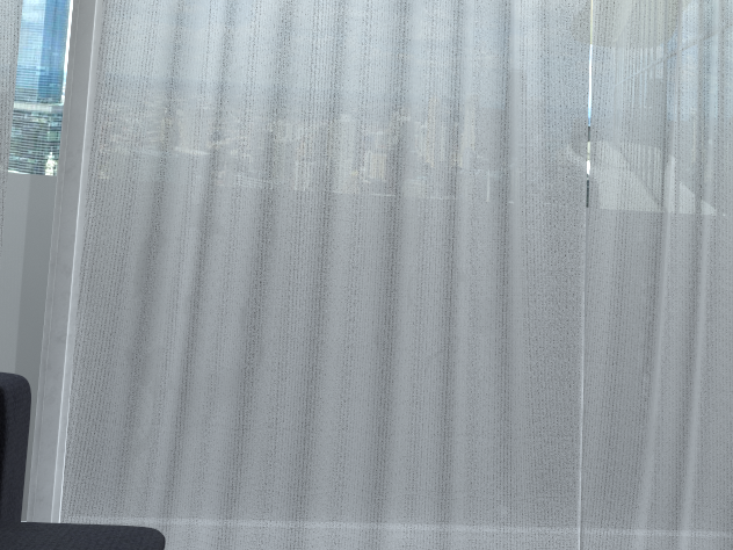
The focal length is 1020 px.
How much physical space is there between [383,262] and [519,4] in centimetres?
69

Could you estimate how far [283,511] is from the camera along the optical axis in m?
2.26

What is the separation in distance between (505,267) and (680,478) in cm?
61

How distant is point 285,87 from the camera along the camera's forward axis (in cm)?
223

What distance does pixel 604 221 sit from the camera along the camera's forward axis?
2346 mm

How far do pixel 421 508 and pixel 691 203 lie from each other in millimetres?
923

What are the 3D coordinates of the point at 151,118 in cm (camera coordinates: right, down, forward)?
(-47, -34, 224)

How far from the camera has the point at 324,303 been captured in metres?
2.26

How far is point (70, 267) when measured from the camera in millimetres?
2336

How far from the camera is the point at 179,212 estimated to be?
2.26m

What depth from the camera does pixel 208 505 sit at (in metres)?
2.26

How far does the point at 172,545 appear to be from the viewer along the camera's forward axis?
2.24 metres

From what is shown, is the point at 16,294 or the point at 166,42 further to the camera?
the point at 16,294

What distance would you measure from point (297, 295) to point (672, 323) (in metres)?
0.86

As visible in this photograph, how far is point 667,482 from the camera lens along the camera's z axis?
2.35 meters

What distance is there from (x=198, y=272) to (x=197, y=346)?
158mm

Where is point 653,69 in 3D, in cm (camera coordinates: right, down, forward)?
(67, -48, 233)

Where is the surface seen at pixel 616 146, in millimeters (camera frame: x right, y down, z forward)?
(584, -299, 2368)

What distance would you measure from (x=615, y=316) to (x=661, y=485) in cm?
39
